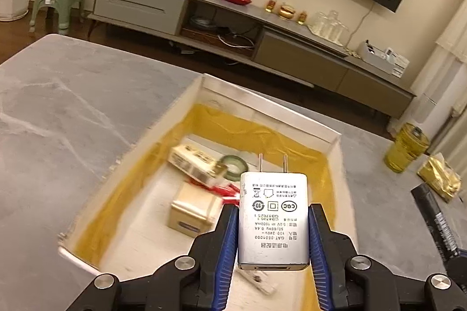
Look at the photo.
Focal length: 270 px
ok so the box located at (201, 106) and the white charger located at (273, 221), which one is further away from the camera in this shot I think the box.
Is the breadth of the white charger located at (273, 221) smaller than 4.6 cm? Yes.
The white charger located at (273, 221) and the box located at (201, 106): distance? My estimate is 0.322 m.
